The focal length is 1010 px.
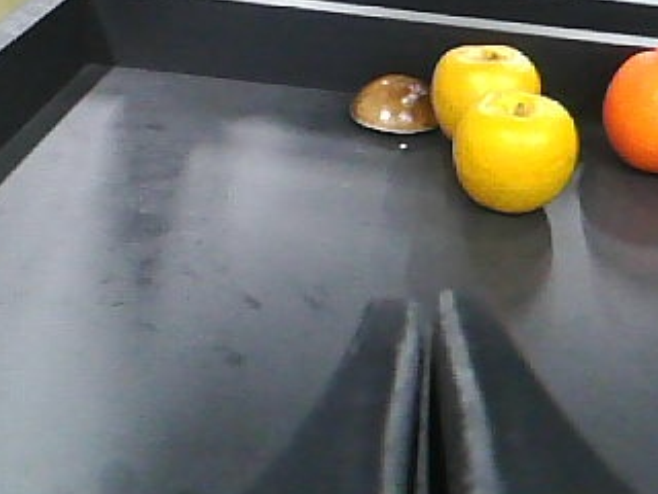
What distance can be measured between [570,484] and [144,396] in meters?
0.456

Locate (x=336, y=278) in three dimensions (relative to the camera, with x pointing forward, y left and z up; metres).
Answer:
(0.612, -0.004, -0.019)

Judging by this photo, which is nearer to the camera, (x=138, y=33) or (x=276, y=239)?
(x=276, y=239)

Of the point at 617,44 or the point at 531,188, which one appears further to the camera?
the point at 617,44

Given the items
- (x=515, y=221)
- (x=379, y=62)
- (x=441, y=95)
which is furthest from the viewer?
(x=379, y=62)

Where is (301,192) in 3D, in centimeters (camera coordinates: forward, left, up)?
(69.3, 1.9, 3.6)

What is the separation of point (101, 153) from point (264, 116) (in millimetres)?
129

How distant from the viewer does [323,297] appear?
0.598 metres

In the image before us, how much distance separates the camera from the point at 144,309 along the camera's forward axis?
0.578 meters

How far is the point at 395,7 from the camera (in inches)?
35.16

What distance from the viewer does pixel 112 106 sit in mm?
784

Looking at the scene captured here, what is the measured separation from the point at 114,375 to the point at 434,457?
0.439 meters

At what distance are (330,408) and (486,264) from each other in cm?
54.9

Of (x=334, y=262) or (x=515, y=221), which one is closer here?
(x=334, y=262)

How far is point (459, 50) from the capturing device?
75.0 centimetres

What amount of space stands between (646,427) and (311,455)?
0.466m

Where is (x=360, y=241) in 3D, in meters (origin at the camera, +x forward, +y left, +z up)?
(0.647, -0.019, 0.003)

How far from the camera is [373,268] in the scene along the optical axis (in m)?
0.623

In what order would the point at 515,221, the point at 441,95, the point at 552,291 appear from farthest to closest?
the point at 441,95
the point at 515,221
the point at 552,291

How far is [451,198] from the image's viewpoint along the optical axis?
700 millimetres

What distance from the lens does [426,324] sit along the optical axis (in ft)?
0.360

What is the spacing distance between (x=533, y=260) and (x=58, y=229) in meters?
0.288

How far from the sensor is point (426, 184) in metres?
0.715
